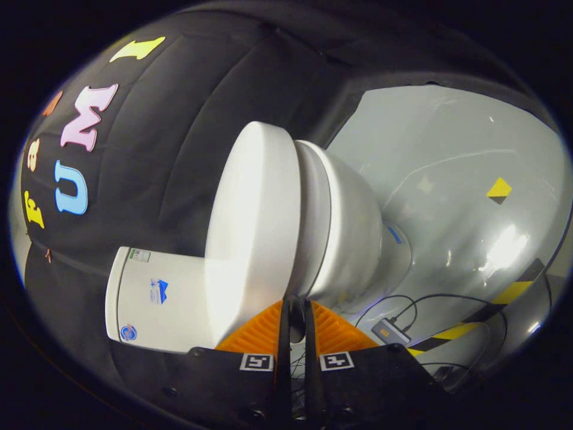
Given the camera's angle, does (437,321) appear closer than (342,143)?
Yes

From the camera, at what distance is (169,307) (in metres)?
0.352

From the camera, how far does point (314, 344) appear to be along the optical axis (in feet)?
0.253

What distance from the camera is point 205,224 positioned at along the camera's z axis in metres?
0.951

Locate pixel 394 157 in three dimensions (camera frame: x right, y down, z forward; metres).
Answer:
(0.344, -0.218, 0.536)

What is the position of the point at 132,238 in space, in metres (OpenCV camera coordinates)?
(-0.837, 0.132, 0.810)

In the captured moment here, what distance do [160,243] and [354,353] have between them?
1121 millimetres

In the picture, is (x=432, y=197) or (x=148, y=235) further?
(x=148, y=235)

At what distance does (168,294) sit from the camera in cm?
38.0

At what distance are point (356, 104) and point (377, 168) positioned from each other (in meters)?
0.495

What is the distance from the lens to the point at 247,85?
606mm

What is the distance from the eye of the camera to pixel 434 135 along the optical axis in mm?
415

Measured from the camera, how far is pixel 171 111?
557 millimetres

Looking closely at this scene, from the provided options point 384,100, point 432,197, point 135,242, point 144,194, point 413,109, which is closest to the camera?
point 432,197

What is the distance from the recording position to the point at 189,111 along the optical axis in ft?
1.943

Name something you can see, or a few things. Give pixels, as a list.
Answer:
- toilet bowl (349, 233)
- white toilet lid (253, 233)

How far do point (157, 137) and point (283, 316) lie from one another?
0.834m

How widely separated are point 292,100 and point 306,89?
9.2 cm
